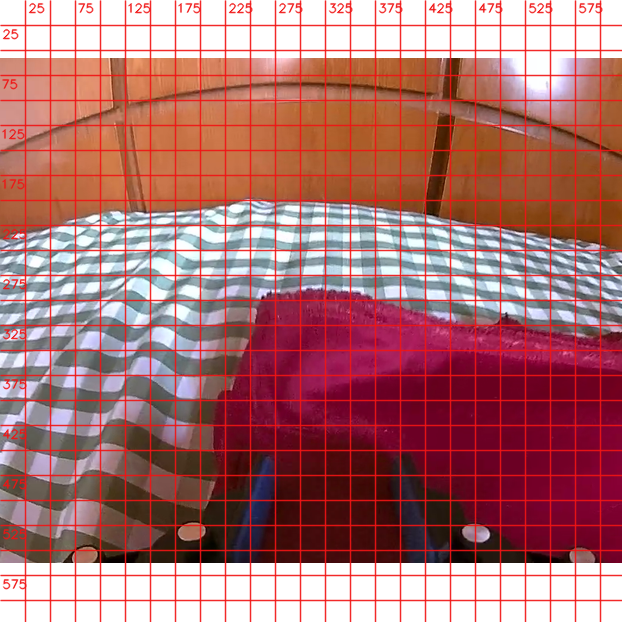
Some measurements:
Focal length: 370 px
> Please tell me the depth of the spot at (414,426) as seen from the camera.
around 5.5 inches
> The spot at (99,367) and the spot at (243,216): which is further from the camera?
the spot at (243,216)
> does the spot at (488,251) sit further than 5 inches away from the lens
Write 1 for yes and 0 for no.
1
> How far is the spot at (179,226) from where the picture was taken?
around 14.0 inches
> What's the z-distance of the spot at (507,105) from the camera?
around 14.0 inches
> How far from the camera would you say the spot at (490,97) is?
around 13.9 inches
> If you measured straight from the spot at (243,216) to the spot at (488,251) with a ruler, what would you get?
around 9.4 inches
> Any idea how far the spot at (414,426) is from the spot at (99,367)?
around 7.1 inches
